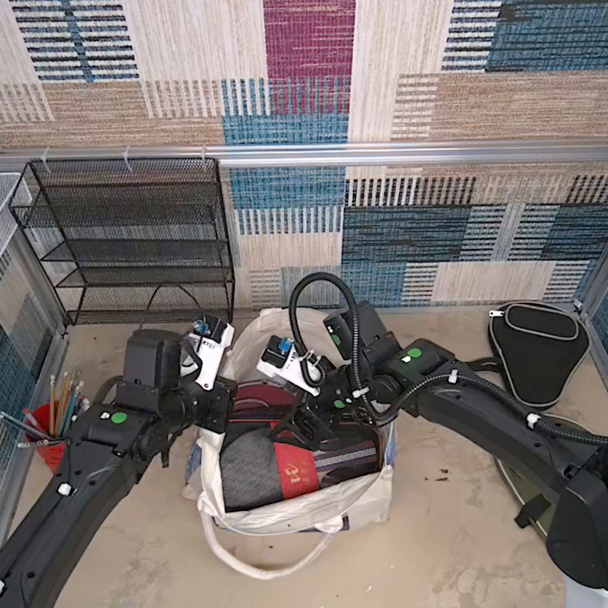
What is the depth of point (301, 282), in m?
0.69
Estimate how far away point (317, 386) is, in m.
0.73
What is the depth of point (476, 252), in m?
1.17
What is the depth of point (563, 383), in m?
1.06
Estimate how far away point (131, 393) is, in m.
0.60
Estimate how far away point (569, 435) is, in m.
0.53
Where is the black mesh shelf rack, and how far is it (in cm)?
(107, 237), 111.5 cm
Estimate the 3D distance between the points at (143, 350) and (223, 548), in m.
0.34
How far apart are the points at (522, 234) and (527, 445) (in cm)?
74.0
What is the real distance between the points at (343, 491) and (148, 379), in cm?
31.0
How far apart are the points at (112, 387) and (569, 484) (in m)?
0.47
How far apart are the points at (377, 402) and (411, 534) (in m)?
0.37
